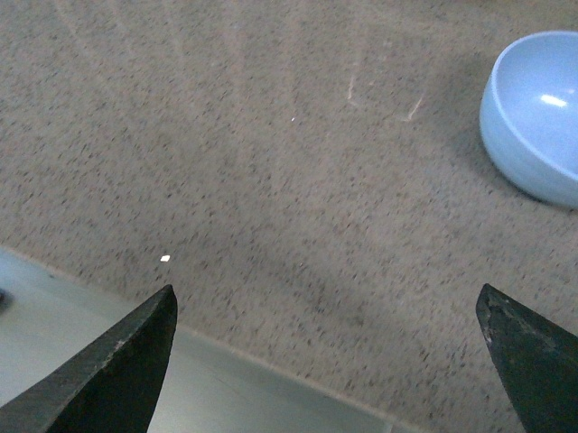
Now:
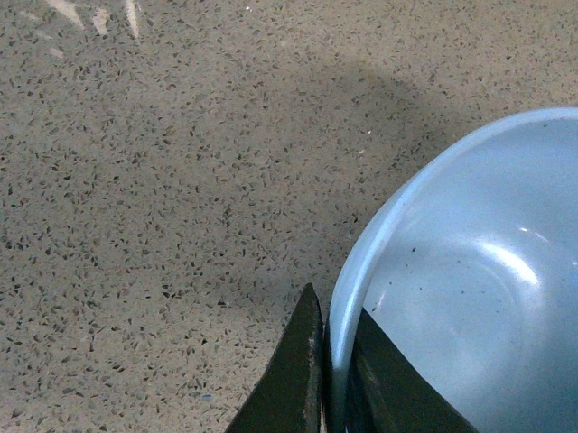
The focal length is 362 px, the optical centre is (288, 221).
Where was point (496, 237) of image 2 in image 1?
out of view
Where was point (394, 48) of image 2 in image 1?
out of view
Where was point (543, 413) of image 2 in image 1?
out of view
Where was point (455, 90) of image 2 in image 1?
out of view
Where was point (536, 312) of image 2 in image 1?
out of view
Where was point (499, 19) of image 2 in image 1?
out of view
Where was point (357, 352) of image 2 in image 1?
on the gripper
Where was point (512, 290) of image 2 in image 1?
out of view
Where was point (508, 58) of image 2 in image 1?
out of view
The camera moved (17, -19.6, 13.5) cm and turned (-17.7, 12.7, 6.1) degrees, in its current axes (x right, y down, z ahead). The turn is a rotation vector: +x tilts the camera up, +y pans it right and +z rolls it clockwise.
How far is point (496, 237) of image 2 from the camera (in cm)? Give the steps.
In image 1: out of view, so can't triangulate
Estimated depth ≈ 13.2 cm
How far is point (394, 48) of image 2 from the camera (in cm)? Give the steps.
In image 1: out of view, so can't triangulate
Estimated depth ≈ 18.9 cm
